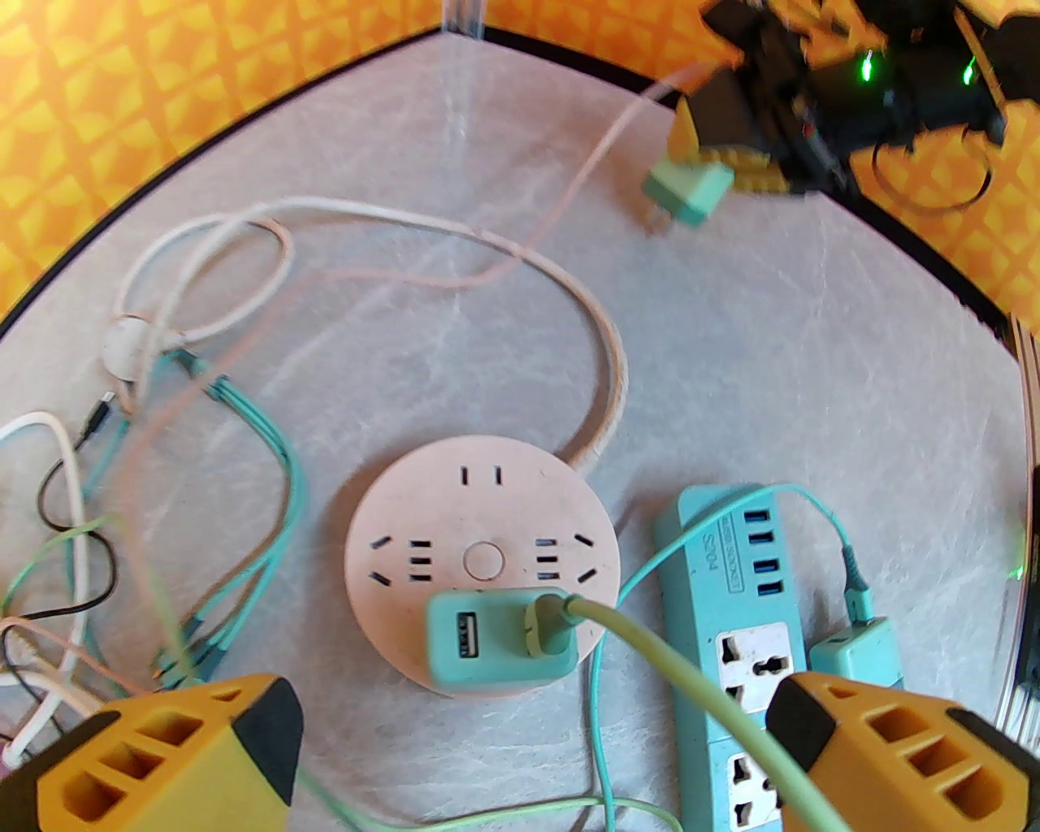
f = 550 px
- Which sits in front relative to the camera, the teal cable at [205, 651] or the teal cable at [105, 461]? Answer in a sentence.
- Of the teal cable at [205, 651] and the teal cable at [105, 461], the one in front from the camera's view is the teal cable at [205, 651].
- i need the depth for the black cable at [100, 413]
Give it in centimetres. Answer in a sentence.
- The distance from the camera to the black cable at [100, 413] is 21.9 cm.
